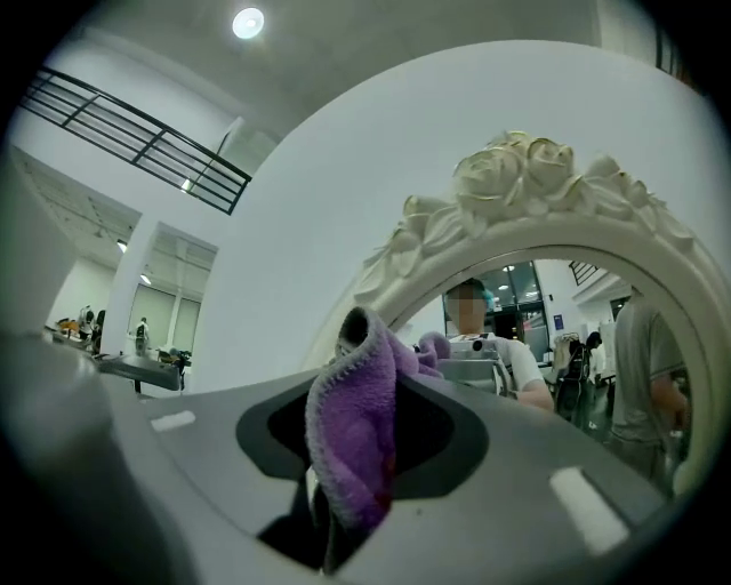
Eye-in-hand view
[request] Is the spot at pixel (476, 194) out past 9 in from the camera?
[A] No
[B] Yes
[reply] [A]
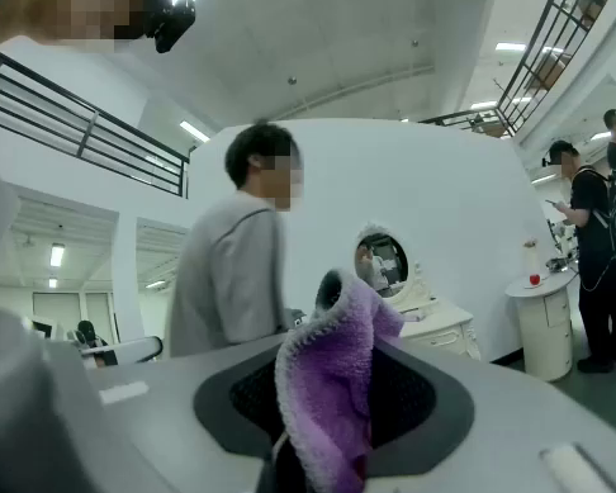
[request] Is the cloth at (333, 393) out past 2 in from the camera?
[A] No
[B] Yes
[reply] [B]
